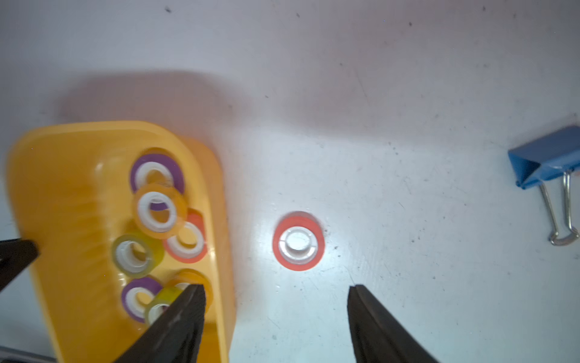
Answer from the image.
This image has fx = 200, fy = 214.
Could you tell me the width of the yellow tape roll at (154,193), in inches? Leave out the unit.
2.2
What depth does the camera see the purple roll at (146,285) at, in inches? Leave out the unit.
9.4
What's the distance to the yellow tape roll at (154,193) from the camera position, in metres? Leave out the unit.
0.203
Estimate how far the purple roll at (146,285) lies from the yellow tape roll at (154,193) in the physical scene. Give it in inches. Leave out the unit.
4.4
